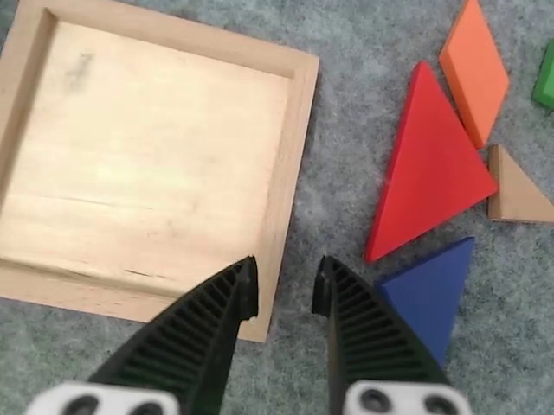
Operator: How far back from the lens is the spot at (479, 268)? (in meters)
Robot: Estimated at 0.178 m.
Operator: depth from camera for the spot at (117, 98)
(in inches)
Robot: It's 6.4 in away.
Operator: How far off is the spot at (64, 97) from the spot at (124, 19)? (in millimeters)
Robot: My estimate is 40 mm.
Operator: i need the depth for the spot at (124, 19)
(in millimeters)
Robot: Depth: 162 mm.
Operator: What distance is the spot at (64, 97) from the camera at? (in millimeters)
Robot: Close to 160 mm.
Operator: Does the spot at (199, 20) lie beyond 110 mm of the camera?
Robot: yep
